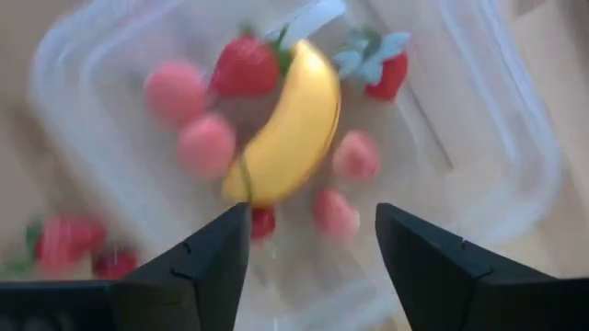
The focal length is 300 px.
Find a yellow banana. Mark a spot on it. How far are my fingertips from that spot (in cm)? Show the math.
Where the fingertips would meet: pixel (322, 216), depth ~ 10.9 cm
Yellow banana: pixel (290, 130), depth ~ 15.7 cm
Forward = object depth - fingertip depth = 15.7 - 10.9 = 4.8 cm
Right of the fingertips ~ -1.2 cm
Down from the fingertips ~ -3.7 cm
Straight-line distance = sqrt(forward**2 + right**2 + down**2) = sqrt(4.8**2 + (-1.2)**2 + (-3.7)**2) = 6.2 cm
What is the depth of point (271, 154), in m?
0.157
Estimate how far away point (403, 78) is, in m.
0.177
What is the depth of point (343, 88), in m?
0.190
